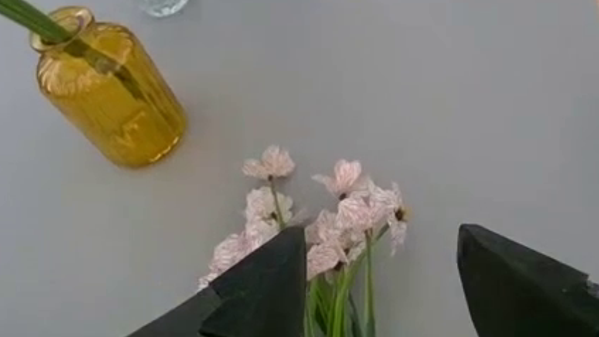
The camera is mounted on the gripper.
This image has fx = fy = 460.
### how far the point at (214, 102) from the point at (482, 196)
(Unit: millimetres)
194 millimeters.

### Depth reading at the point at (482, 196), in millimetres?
252 millimeters.

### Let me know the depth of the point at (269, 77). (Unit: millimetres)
338 millimeters.

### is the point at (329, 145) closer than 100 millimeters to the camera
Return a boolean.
False

